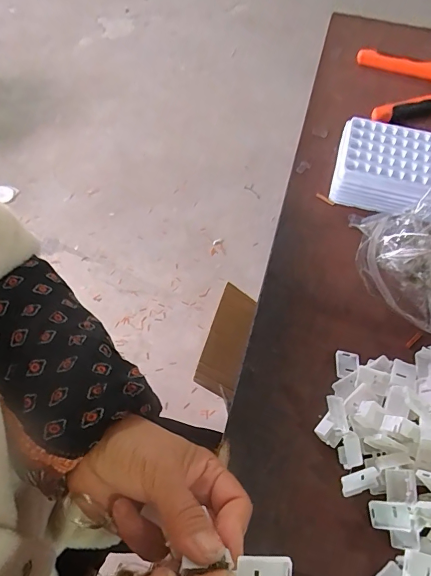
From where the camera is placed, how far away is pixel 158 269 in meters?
1.311

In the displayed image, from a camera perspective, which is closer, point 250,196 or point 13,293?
point 13,293

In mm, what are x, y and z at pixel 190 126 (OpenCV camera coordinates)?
(-93, -605, 1689)

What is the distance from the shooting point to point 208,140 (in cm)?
166.0

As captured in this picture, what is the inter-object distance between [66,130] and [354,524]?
5.540ft

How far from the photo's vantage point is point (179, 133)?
167.0cm

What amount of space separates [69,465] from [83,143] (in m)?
1.545

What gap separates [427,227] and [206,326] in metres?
0.858

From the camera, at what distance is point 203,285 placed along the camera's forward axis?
4.150ft

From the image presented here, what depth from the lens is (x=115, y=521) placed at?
0.211 m

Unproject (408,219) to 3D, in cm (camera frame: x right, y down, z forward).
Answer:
(19.2, -6.4, 40.8)

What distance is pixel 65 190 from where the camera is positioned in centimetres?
153.2

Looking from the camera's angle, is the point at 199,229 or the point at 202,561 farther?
the point at 199,229

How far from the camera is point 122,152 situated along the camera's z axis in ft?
5.150

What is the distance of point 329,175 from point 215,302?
79.5cm

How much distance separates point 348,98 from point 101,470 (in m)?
0.508

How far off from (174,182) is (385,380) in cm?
131.1

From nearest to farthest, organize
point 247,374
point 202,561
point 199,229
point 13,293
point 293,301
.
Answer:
point 202,561, point 13,293, point 247,374, point 293,301, point 199,229

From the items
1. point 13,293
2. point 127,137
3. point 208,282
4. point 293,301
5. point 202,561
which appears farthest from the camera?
point 127,137

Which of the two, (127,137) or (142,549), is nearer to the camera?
(142,549)

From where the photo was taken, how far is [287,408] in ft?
1.023

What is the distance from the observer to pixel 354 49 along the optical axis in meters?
0.645

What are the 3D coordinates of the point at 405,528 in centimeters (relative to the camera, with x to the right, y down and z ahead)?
(13.3, 16.7, 24.9)
